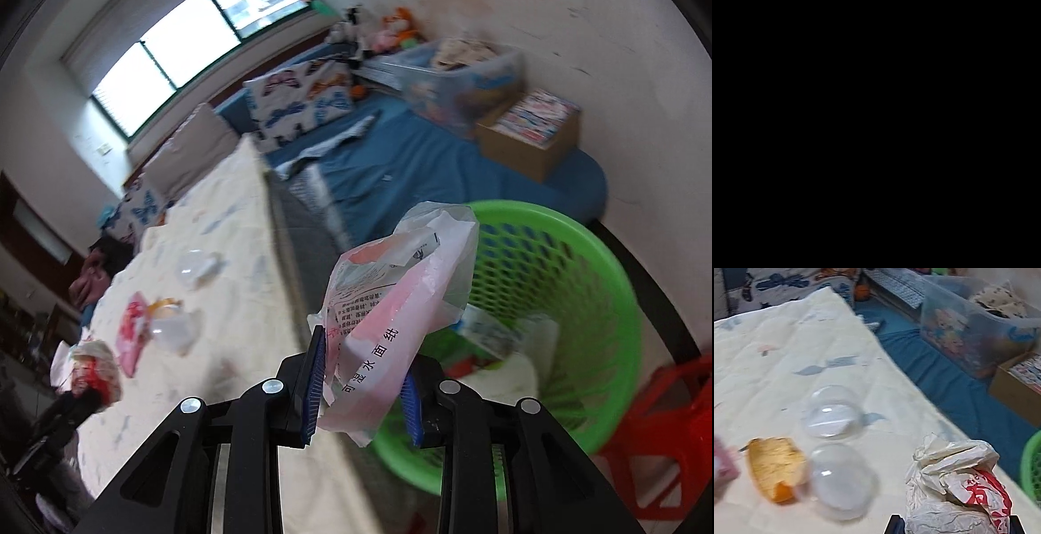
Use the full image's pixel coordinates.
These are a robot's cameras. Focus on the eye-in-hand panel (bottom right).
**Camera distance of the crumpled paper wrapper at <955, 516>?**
10.6 centimeters, roughly.

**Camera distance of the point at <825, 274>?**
140.3 centimeters, roughly.

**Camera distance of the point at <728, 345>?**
43.0 centimeters, roughly.

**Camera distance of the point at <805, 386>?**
36.8 centimeters, roughly.

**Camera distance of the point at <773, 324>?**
48.2 centimeters, roughly.

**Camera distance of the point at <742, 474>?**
25.7 centimeters, roughly.

